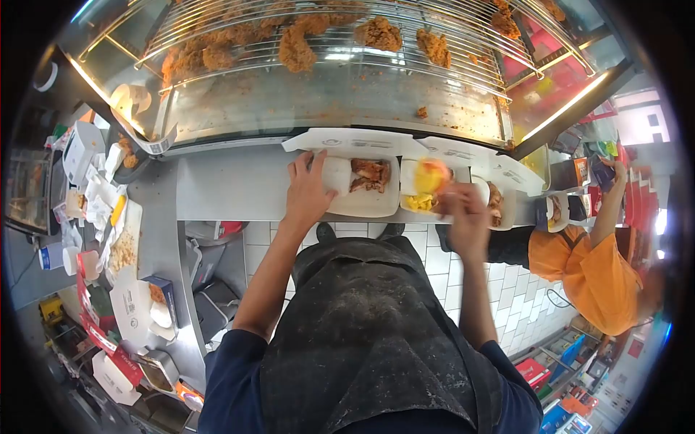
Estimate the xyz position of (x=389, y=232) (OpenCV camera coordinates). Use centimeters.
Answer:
(26.4, 4.7, 127.5)

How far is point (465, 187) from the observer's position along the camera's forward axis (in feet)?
0.996

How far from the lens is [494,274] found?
140.7cm

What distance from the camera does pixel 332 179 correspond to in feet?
1.535

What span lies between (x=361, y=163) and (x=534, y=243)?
2.475 feet

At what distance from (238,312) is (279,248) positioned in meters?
0.143

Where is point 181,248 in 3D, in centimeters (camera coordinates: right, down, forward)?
(-47.1, 6.9, 52.0)

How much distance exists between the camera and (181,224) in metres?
0.521

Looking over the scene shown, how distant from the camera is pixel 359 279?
1.117ft

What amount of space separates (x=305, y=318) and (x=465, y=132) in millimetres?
464

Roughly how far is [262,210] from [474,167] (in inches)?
22.70

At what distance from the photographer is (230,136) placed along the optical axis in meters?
0.368

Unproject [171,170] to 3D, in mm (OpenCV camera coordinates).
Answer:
(-489, -154, 480)

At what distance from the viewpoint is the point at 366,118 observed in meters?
0.382

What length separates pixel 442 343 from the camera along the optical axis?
200 millimetres

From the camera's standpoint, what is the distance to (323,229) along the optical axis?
1288 mm
